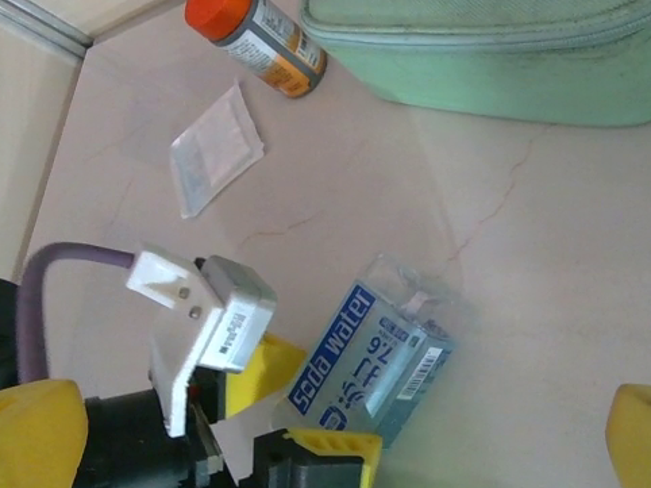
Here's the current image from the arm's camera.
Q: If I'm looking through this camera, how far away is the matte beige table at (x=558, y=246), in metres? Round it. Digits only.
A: 0.28
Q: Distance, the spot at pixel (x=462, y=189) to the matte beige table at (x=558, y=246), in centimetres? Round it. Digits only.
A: 7
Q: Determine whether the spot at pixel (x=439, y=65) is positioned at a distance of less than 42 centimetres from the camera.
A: yes
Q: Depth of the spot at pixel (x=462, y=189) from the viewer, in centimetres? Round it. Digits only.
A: 33
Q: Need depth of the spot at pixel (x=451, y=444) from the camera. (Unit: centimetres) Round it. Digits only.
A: 29
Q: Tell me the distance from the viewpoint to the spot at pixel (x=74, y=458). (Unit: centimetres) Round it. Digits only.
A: 10
